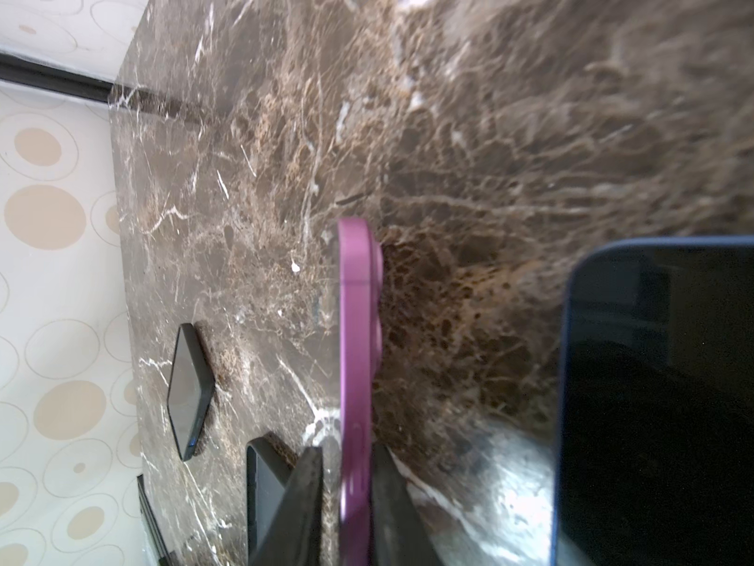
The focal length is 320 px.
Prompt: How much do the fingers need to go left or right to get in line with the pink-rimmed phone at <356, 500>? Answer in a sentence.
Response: The side-to-side move that centers the gripper on the pink-rimmed phone at <356, 500> is 0.3 cm right.

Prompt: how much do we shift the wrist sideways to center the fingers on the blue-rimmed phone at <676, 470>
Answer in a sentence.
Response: The side offset from the fingertips to the blue-rimmed phone at <676, 470> works out to 6.6 cm right.

